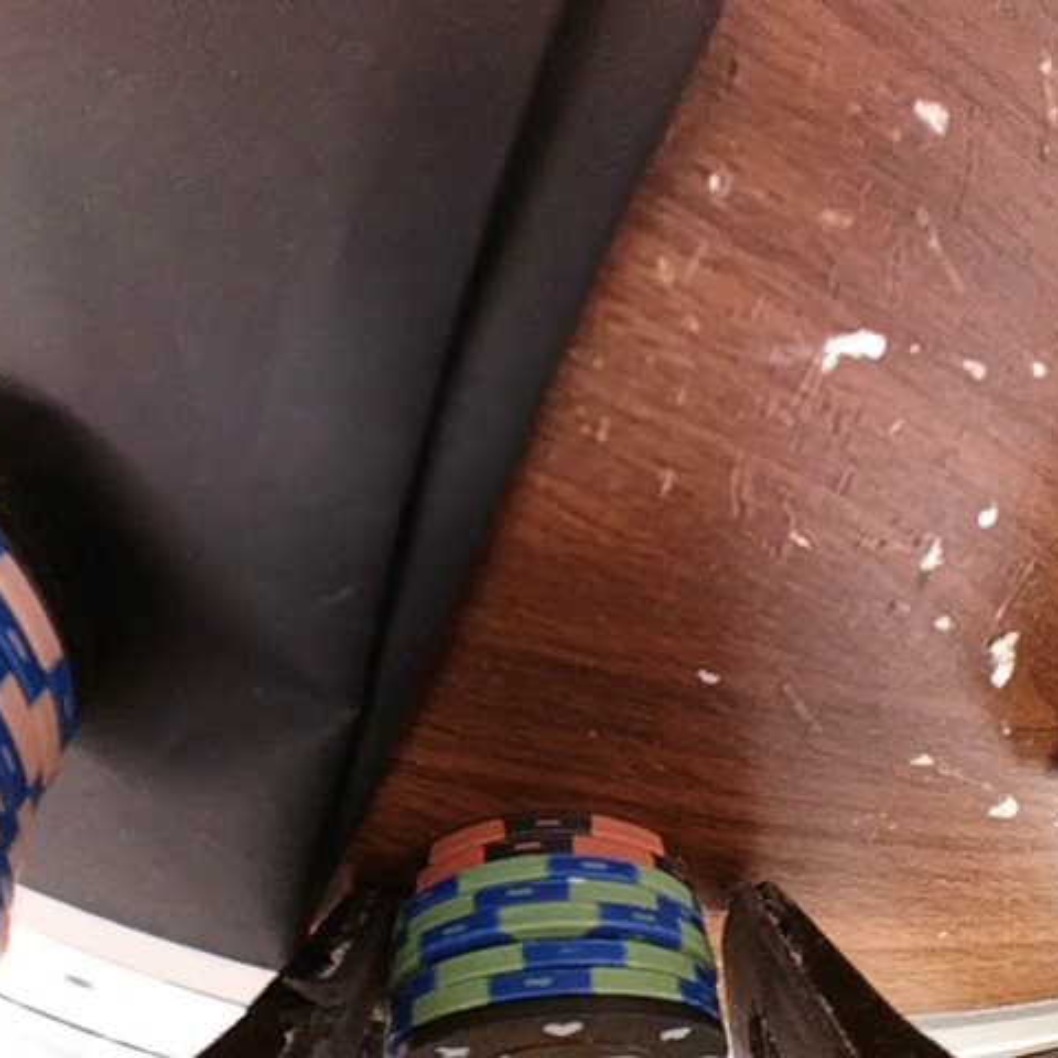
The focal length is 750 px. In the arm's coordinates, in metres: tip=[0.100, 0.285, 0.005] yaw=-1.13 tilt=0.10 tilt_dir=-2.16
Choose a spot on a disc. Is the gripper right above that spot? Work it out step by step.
Disc: pixel (580, 1026)
Where the gripper would land: (561, 918)
Gap right in the image: about 0.001 m
Gap up in the image: about 0.017 m (measured in the arm's xy plane; from this camera angle, the point appears below the landing spot)
Image right, in the arm's axes = (cos(yaw), sin(yaw)) = (cos(-1.13), sin(-1.13)) = (0.427, -0.904)
Image up, in the arm's axes = (-sin(yaw), cos(yaw)) = (0.904, 0.427)
Move = gap right * image right + gap up * image up = 0.001 * (0.427, -0.904) + 0.017 * (0.904, 0.427) = (0.016, 0.006) m
Target = tip + move = (0.100, 0.285) + (0.016, 0.006) = (0.116, 0.291) m
Length of the move = sqrt(0.016^2 + 0.006^2) = 0.017 m
Lined up (within 0.02 m)? 0.017 < 0.02, so yes
